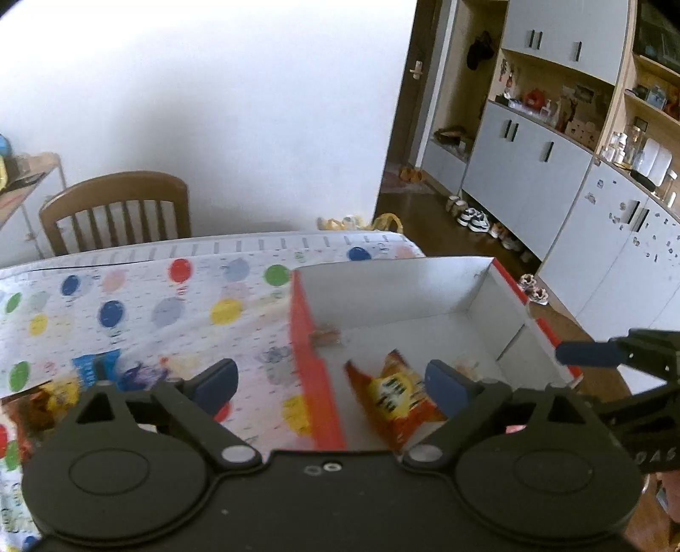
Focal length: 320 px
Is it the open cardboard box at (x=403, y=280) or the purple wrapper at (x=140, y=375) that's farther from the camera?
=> the open cardboard box
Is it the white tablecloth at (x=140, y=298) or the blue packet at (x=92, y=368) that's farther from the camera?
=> the white tablecloth
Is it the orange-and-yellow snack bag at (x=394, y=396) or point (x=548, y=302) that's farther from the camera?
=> point (x=548, y=302)
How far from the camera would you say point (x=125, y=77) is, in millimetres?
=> about 667 millimetres
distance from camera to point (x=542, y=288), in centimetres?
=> about 161 centimetres
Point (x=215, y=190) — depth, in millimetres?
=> about 1065 millimetres
